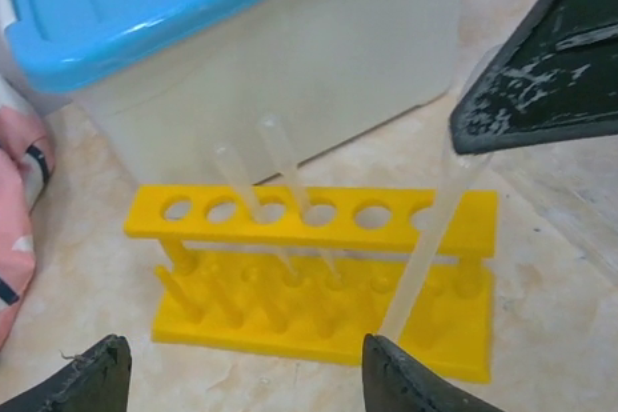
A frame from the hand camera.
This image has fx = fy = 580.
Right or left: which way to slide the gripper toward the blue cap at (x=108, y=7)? The answer is left.
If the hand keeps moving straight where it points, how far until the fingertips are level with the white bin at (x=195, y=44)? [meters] Approximately 0.258 meters.
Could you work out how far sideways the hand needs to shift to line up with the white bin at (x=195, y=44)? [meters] Something like 0.032 meters to the left.
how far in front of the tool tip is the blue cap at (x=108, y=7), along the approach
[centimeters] Approximately 28.2 centimeters.
